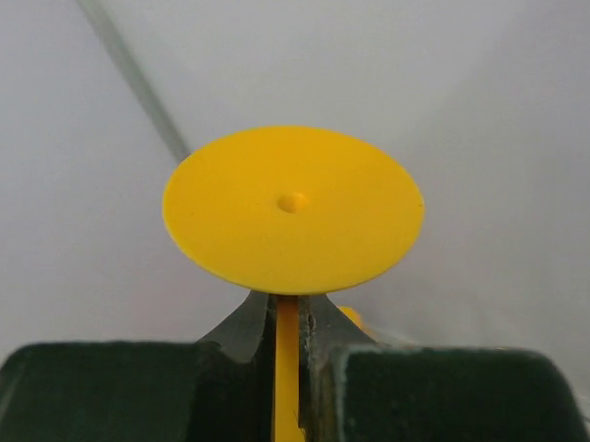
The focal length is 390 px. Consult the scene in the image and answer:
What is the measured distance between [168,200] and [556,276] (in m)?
0.50

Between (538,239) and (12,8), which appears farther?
(12,8)

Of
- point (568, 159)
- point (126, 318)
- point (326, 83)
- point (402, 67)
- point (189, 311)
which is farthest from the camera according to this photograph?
point (189, 311)

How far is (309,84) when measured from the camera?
52.0 centimetres

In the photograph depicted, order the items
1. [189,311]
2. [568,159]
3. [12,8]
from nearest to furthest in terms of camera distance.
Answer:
[568,159]
[12,8]
[189,311]

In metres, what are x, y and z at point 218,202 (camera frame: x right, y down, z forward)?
(-0.021, -0.005, 0.106)

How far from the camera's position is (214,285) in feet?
3.12

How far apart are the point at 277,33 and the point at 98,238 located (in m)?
0.54

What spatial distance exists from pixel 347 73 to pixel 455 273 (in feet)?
1.06

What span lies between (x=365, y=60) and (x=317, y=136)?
0.36 m

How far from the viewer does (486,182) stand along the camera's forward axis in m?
0.44

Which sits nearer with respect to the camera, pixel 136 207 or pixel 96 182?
pixel 96 182

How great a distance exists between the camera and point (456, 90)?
1.310 feet

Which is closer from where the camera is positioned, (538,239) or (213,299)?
(538,239)

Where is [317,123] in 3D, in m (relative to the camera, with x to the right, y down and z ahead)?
(0.032, -0.139, 0.553)

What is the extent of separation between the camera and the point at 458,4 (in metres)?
0.35

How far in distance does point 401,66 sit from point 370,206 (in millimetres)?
368

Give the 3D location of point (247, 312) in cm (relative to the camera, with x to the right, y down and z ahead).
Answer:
(-1.2, 2.3, 9.7)

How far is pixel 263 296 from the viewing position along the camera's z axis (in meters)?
0.11

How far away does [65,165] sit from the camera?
0.72 metres

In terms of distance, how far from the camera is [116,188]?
2.560 feet

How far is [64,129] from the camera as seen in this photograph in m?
0.71
